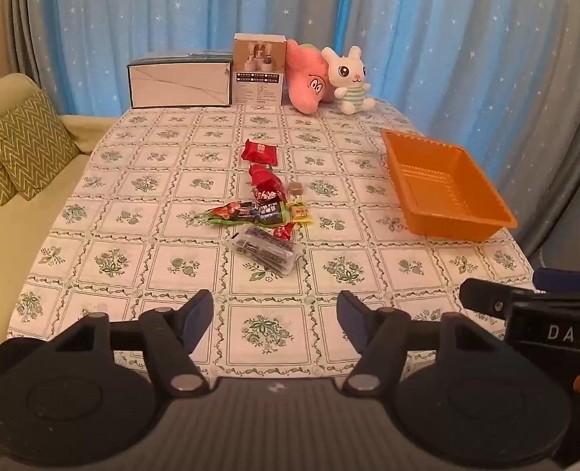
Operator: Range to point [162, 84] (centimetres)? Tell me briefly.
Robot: 64.7 centimetres, roughly.
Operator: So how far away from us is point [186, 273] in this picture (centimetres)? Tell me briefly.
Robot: 35.2 centimetres or so.
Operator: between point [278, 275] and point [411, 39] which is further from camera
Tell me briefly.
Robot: Point [411, 39] is deeper.
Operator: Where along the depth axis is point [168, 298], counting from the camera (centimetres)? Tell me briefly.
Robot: Somewhere near 32.4 centimetres.
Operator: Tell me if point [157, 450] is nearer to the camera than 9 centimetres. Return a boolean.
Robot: True
